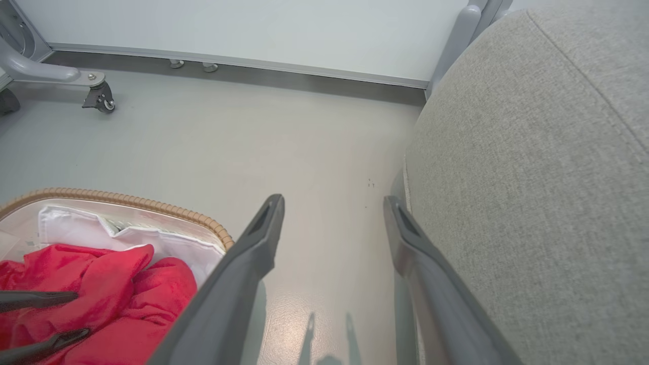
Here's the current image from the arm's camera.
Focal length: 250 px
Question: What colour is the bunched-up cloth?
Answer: Bright red, with some white

Question: For this photo, is the seat at (x=533, y=178) or the point at (x=101, y=98) closer to the camera? Answer in a sentence.
Answer: Of the seat at (x=533, y=178) and the point at (x=101, y=98), the shallower in depth is the seat.

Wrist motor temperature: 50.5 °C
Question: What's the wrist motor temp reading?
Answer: The wrist motor is at 50.5 °C.

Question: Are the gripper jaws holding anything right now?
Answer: No, they're empty.

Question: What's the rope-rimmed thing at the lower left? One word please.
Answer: Basket

Question: Which is nearer in depth, the point at (x=362, y=107) or the point at (x=314, y=156)? Answer in a sentence.
Answer: Between the point at (x=314, y=156) and the point at (x=362, y=107), the nearer to the camera turns out to be the point at (x=314, y=156).

Question: At what distance from the camera does the point at (x=125, y=279) appear? Answer in a sentence.
Answer: In this image, the depth of the point at (x=125, y=279) is roughly 0.236m.

Question: how far away is the point at (x=62, y=194) from the camera in this shot
Answer in a sentence.
Answer: The point at (x=62, y=194) lies at roughly 0.270m from the camera.

